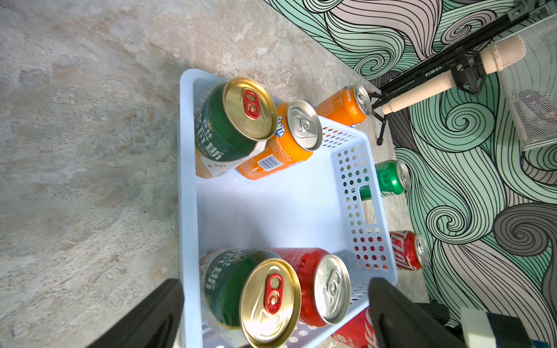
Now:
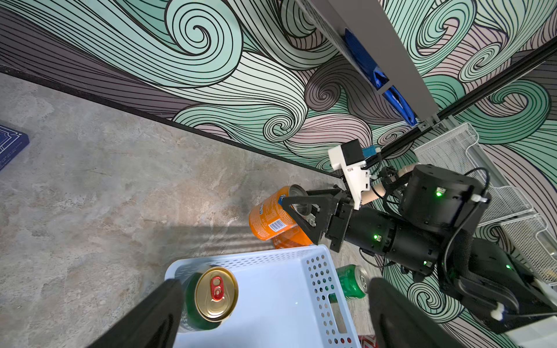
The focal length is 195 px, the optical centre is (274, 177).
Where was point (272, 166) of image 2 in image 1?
[307, 44]
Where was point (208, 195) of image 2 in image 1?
[230, 46]
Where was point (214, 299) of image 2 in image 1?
[248, 115]
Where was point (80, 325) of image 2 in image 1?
[78, 134]
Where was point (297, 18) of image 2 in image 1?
out of view
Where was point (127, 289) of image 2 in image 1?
[135, 115]
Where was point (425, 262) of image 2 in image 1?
moved
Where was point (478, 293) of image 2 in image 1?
moved
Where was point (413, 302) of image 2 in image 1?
[432, 223]
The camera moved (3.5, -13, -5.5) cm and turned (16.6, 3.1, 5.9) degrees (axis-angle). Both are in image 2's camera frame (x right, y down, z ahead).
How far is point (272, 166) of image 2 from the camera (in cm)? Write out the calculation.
Same point in image 1: (307, 44)
Lens distortion: small, but non-square pixels can throw off triangulation
Depth by eye ≈ 61.4 cm
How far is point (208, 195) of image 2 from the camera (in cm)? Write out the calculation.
Same point in image 1: (230, 46)
Lens distortion: small, but non-square pixels can throw off triangulation
Depth by eye ≈ 41.9 cm
